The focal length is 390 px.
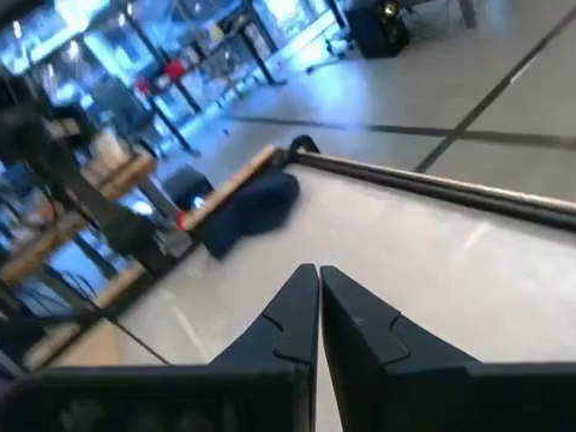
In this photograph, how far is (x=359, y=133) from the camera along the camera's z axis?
288.6cm

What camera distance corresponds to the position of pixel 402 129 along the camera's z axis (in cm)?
259.2

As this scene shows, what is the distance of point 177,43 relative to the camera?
421.9 centimetres

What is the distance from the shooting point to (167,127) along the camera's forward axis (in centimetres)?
439.1

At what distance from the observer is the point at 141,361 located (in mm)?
647

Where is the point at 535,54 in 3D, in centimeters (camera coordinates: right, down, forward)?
(155.5, -101.3, 241.2)

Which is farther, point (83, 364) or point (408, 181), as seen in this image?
point (408, 181)

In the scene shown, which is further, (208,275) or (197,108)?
(197,108)

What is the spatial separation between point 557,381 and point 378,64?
4.00 m

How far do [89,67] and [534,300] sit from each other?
14.914ft

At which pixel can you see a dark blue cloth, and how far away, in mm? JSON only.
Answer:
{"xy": [256, 210], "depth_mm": 769}

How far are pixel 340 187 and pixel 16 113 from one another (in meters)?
0.50

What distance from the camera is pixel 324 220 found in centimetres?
66.8

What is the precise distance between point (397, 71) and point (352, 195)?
302.6 cm

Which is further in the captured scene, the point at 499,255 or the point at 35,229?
the point at 35,229

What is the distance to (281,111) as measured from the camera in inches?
162.18

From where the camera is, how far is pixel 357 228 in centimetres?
60.4

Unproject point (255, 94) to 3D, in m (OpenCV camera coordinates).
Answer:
(-0.433, -1.602, 5.125)
